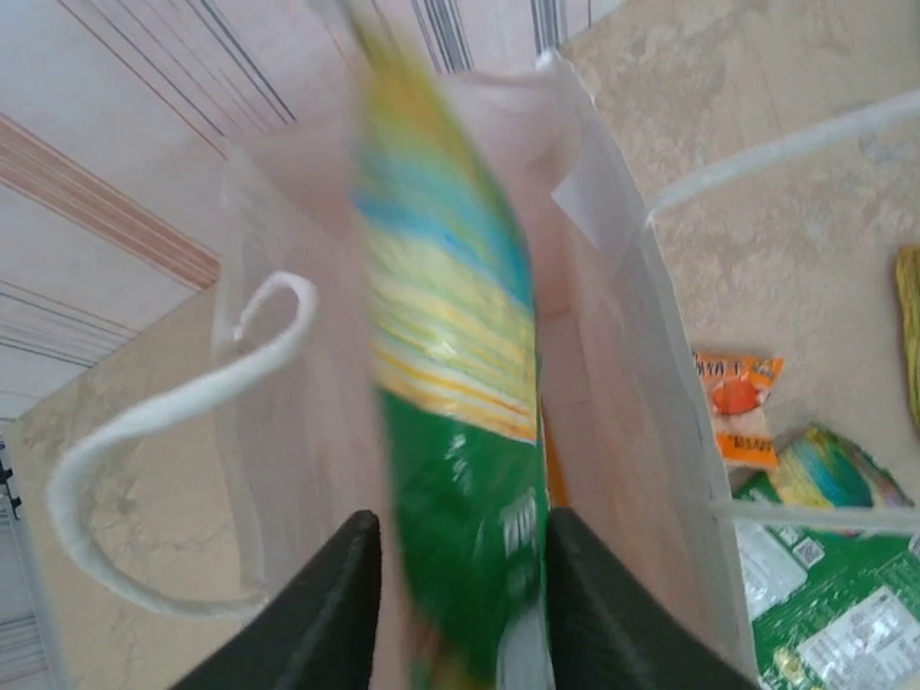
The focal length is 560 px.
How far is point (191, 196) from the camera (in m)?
0.407
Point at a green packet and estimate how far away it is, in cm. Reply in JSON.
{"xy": [831, 597], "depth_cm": 31.1}
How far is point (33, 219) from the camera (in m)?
0.355
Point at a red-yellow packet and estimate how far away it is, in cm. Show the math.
Position in the image: (736, 381)
Edge pixels: (732, 464), (739, 356)
Apparent span = sqrt((739 - 732)**2 + (464 - 356)**2) = 108 px
Actual span ~ 6.9 cm
Distance = focal length * actual span / apparent span = 560 * 6.9 / 108 = 35.8 cm
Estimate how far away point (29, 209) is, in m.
0.348
